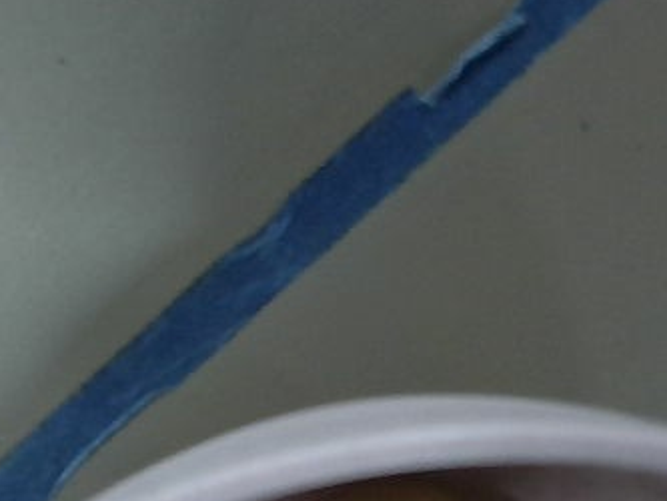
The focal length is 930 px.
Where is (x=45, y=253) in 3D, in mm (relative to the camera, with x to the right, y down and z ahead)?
(-42, 1, 137)

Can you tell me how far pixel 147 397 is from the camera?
14.1 centimetres

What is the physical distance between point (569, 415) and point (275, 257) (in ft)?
0.175

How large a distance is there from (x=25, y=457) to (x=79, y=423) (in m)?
0.010

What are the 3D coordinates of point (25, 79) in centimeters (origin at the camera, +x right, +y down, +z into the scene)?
(-4.4, -2.4, 13.4)

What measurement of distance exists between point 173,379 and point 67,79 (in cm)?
4.6

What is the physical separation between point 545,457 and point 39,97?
0.307 feet

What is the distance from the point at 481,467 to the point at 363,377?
0.077ft

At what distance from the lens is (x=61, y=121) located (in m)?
0.135

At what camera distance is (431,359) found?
0.144 meters

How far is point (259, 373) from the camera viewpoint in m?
0.142

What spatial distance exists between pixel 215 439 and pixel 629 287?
69 mm

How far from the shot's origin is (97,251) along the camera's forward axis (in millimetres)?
137

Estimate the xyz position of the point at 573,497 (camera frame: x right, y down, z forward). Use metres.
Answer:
(0.039, 0.040, 0.148)

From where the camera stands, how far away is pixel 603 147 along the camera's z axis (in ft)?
0.465

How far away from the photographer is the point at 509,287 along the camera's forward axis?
0.470ft

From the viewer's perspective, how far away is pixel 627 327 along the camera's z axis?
0.146 meters

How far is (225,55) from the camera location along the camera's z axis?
0.136 meters
